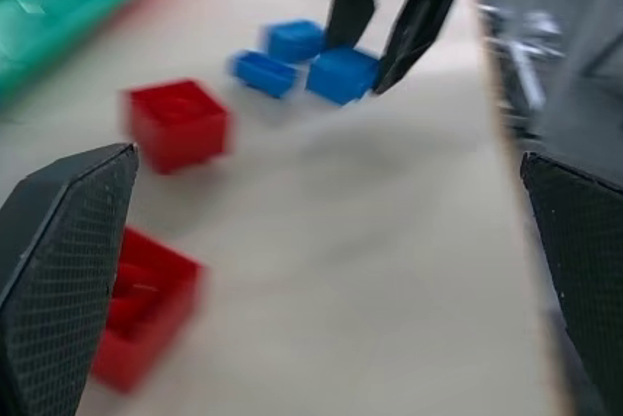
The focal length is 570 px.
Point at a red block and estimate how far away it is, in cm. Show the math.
Pixel: (154, 299)
Endpoints: (131, 390), (165, 248)
Apparent size = sqrt((165 - 131)**2 + (390 - 248)**2) = 146 px
Physical size ~ 3.7 cm
Distance from the camera = focal length * physical size / apparent size = 570 * 3.7 / 146 = 14.4 cm
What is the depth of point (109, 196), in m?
0.088
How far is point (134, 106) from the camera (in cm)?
22.2
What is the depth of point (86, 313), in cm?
7.6
